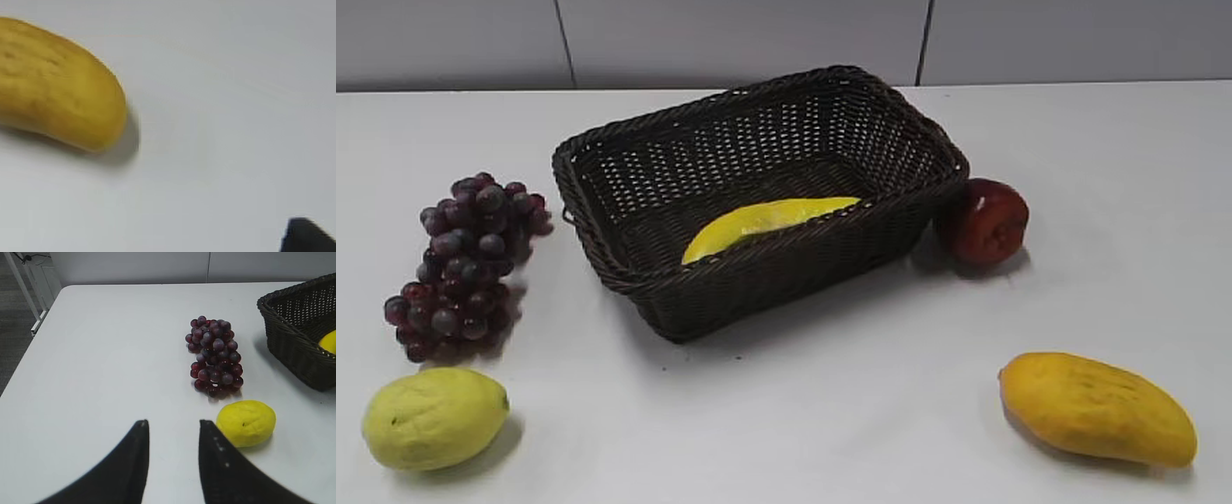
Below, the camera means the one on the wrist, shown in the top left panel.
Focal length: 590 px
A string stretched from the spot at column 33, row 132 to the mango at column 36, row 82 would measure 3.7cm.
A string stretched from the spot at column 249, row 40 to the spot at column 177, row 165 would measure 10.1cm.
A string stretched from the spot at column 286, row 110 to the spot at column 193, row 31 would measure 8.1cm.
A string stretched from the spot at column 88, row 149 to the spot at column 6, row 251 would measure 7.2cm.
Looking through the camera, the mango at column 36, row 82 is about 31.4cm away.
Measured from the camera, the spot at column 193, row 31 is 38.8cm away.
